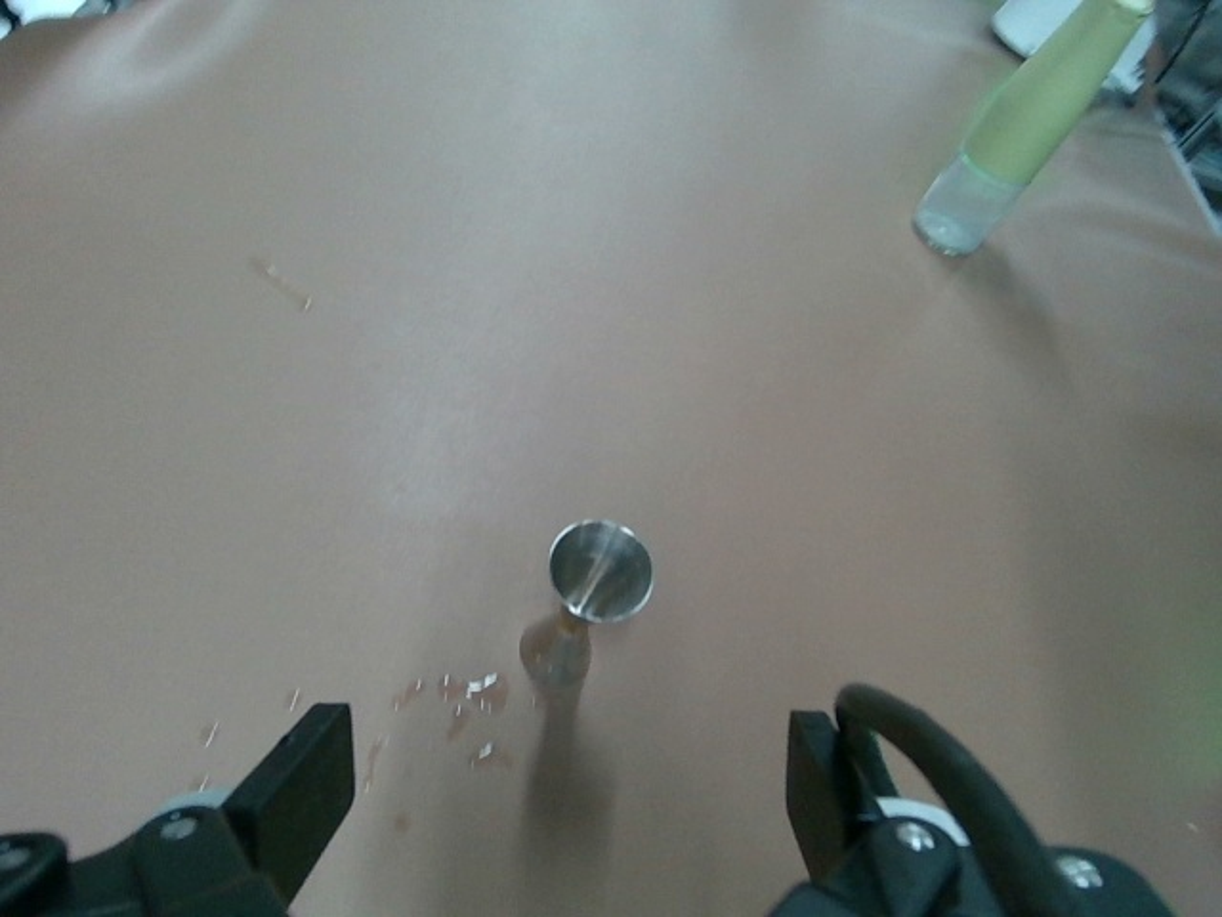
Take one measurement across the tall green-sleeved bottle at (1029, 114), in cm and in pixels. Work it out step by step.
Actual size ≈ 7.0 cm
Edges: (997, 90), (1062, 140)
Size in the image = √((1062 - 997)² + (140 - 90)²) = 82 px
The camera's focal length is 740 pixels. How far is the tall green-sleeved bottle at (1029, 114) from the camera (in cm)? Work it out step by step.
Distance = focal length · actual size / size in the image = 740 · 7.0 / 82 = 63.2 cm
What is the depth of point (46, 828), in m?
0.325
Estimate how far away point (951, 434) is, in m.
0.593
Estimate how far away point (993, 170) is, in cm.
65.7
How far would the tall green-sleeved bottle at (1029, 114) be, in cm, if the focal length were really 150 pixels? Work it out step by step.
Distance = focal length · actual size / size in the image = 150 · 7.0 / 82 = 12.8 cm
